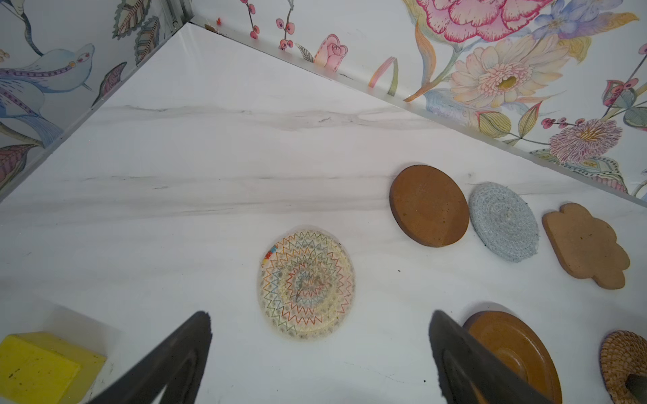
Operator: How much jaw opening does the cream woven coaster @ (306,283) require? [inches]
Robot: The cream woven coaster @ (306,283) is approximately 4.1 inches in width.
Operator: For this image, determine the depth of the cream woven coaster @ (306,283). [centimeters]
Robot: The depth of the cream woven coaster @ (306,283) is 24.0 centimeters.
